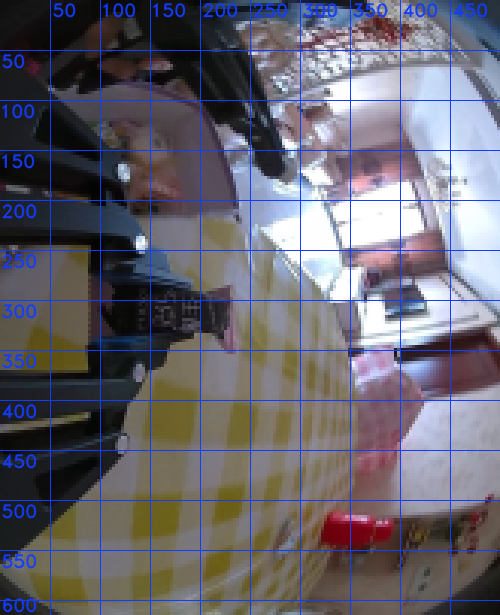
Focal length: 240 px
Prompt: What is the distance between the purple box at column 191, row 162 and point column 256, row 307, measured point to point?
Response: 31.3 cm

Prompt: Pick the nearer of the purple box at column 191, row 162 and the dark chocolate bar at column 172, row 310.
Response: The dark chocolate bar

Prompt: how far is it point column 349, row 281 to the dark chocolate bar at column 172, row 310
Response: 399.1 cm

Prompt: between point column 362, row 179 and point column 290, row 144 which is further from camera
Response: Point column 362, row 179

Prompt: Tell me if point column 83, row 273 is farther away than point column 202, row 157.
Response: No

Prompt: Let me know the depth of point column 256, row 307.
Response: 34.1 cm

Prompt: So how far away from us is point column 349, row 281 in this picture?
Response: 364.6 cm

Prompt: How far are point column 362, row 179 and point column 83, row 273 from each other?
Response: 548.7 cm

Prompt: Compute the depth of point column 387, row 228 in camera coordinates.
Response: 423.3 cm

